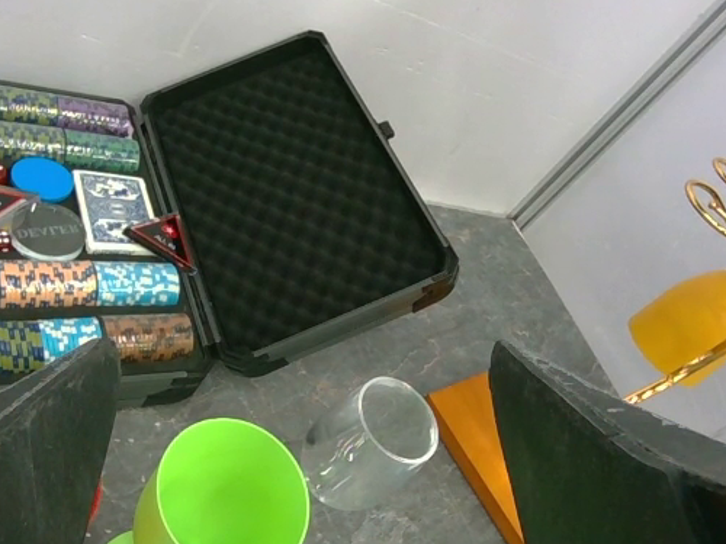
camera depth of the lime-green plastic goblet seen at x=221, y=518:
37 cm
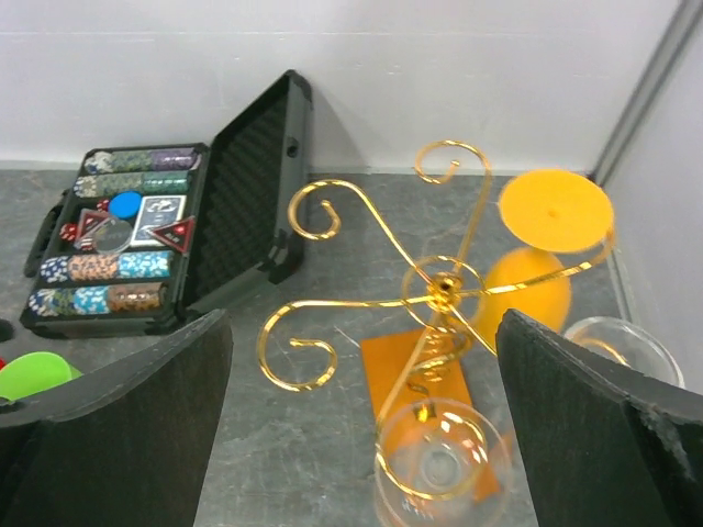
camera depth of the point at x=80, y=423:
7 cm
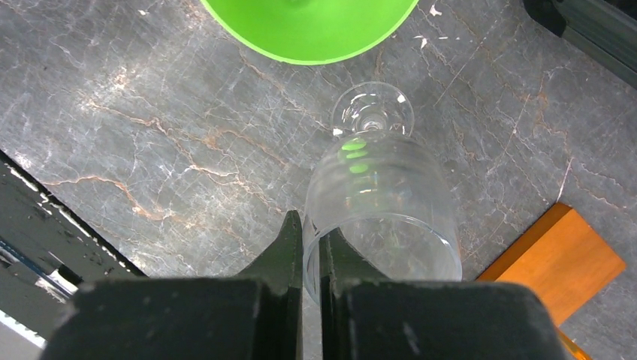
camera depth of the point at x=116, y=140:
27 cm
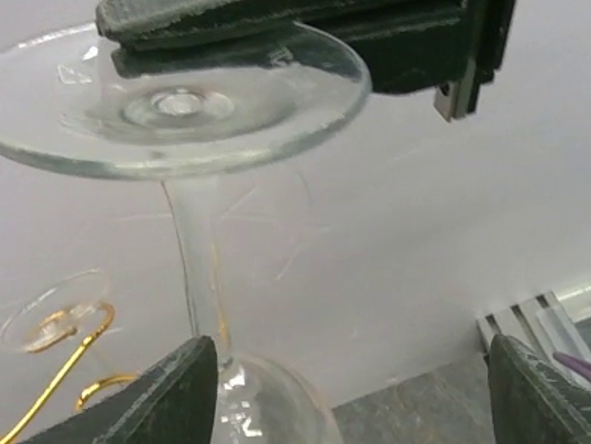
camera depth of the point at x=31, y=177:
60 cm
